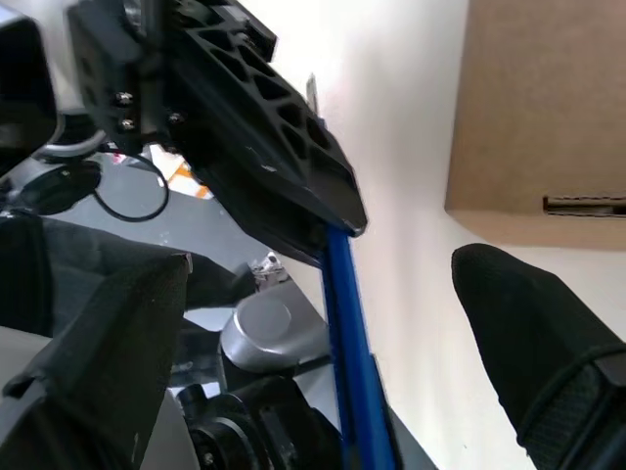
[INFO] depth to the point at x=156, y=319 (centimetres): 8
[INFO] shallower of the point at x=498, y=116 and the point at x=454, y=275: point at x=454, y=275
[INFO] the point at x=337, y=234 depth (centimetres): 11
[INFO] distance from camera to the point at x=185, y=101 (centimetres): 11
